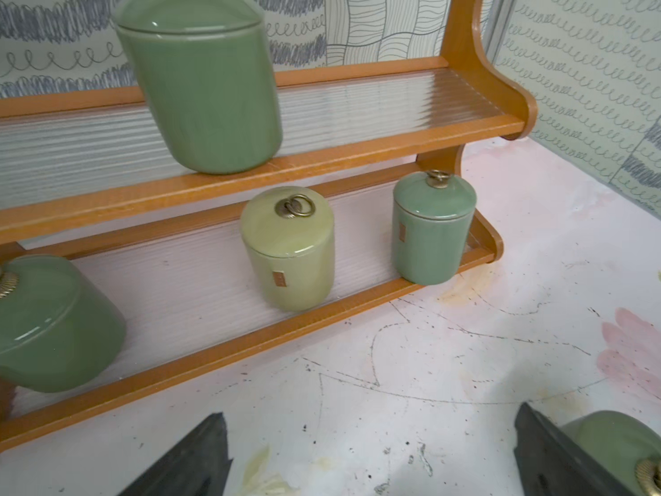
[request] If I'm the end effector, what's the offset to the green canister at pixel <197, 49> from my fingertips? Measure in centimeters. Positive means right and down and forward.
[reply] (-8.4, -10.8, 10.9)
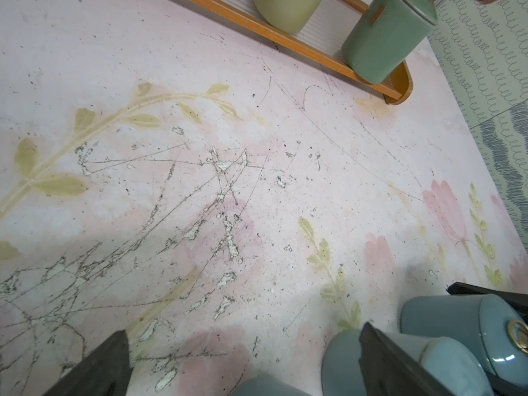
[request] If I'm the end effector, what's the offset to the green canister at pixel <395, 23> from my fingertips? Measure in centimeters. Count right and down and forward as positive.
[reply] (17.7, -14.3, 28.4)
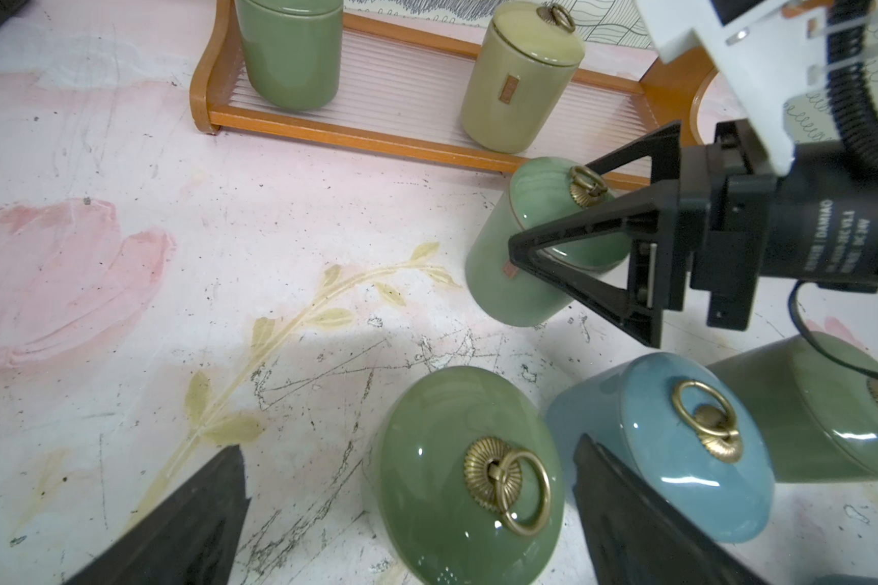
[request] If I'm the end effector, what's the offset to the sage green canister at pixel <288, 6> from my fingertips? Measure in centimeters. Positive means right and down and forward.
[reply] (-8.1, -13.1, 21.2)
